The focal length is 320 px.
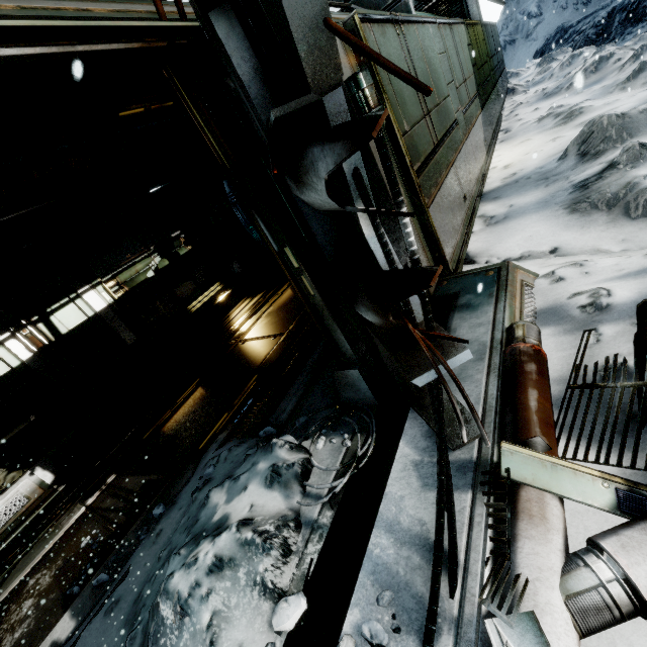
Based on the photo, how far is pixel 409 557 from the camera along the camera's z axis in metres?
1.71

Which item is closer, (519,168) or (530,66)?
(519,168)

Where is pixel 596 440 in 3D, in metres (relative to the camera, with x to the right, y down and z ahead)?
(1.68, 0.72, 1.98)

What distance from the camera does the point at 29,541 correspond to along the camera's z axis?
454 centimetres

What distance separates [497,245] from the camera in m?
4.40

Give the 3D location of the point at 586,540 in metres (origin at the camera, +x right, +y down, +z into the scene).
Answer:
(1.24, 1.02, 1.52)

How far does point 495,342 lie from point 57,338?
9.11 meters

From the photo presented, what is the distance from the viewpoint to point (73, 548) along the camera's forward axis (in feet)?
13.0

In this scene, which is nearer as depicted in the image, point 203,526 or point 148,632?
point 148,632

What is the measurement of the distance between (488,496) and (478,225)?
14.7 ft

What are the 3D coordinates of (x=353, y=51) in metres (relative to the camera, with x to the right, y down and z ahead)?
(0.27, -2.51, 2.97)

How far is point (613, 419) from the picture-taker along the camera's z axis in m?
1.82

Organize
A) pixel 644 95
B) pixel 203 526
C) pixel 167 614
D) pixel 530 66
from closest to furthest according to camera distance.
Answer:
pixel 167 614, pixel 203 526, pixel 644 95, pixel 530 66

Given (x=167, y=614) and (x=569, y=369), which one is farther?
(x=569, y=369)

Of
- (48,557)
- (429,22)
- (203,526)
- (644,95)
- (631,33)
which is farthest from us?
(631,33)

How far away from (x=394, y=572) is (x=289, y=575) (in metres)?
0.67

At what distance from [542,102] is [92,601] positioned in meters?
15.5

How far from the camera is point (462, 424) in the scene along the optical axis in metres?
1.50

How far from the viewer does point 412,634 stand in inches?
57.6

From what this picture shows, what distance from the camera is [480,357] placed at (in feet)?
8.54

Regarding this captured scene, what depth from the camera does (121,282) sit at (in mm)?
8859

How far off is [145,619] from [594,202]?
6.16 m

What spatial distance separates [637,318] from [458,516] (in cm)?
185
